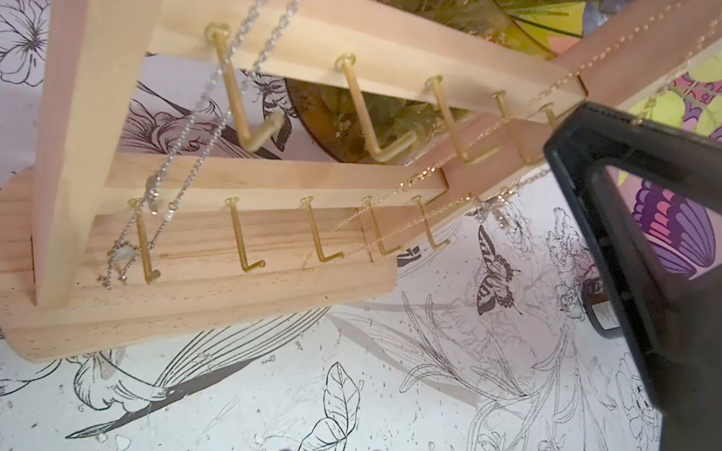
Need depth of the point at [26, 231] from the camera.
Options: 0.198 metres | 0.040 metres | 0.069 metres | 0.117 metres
0.198 metres
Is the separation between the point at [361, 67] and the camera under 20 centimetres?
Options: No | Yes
Yes
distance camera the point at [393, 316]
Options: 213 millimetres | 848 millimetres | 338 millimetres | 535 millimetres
338 millimetres
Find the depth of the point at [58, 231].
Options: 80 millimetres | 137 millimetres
137 millimetres
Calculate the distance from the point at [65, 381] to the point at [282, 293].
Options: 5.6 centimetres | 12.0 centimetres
12.0 centimetres
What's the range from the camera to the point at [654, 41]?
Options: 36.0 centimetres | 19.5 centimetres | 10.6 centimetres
19.5 centimetres
